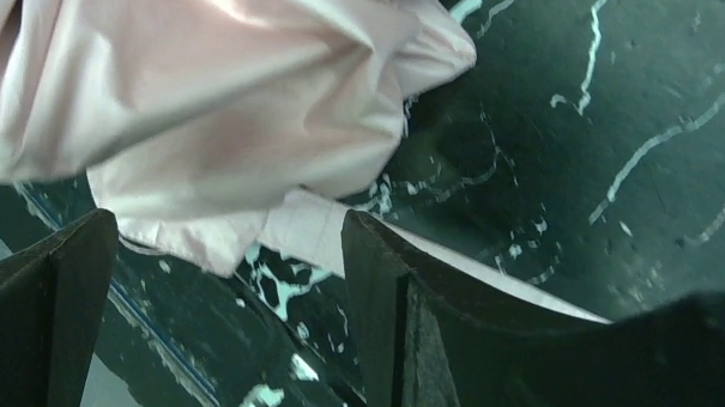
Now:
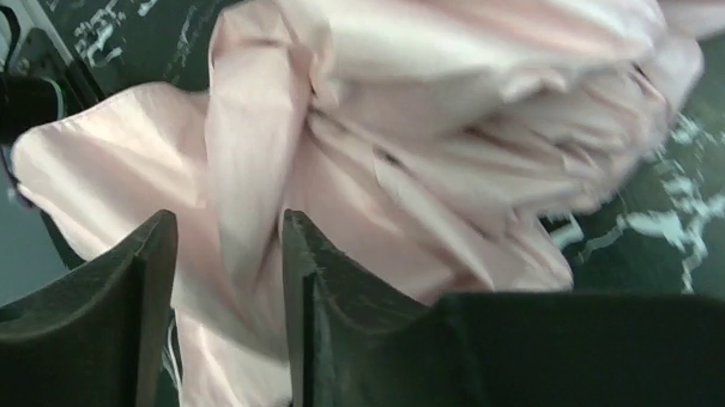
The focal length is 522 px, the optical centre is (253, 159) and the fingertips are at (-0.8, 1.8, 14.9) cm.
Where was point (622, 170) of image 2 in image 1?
out of view
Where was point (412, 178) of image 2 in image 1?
out of view
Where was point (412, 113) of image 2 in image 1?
out of view
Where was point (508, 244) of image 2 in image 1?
[392, 4]
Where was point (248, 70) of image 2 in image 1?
out of view
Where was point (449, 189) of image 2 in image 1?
out of view
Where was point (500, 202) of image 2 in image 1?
out of view
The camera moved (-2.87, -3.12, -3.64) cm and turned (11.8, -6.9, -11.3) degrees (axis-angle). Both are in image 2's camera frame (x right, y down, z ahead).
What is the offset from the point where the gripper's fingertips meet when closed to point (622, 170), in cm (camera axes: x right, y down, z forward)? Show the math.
Same point in image 1: out of view, so can't triangulate
Depth by eye ~ 16.1 cm
Right of the camera = (x - centre x) * depth / focal length = (622 - 253) * 16.1 / 522 = 11.4 cm
Down from the camera = (y - centre y) * depth / focal length = (170 - 159) * 16.1 / 522 = 0.3 cm
Offset = (right, down, depth) - fingertips = (11.4, 0.3, 16.1) - (-0.8, 1.8, 14.9) = (12.2, -1.5, 1.2) cm
Between the fingers? no
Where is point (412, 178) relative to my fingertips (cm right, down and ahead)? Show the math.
Same point in image 1: out of view, so can't triangulate
Depth by eye ~ 17.6 cm
Right of the camera = (x - centre x) * depth / focal length = (412 - 253) * 17.6 / 522 = 5.4 cm
Down from the camera = (y - centre y) * depth / focal length = (178 - 159) * 17.6 / 522 = 0.6 cm
Offset = (right, down, depth) - fingertips = (5.4, 0.6, 17.6) - (-0.8, 1.8, 14.9) = (6.2, -1.2, 2.7) cm
Between the fingers? no
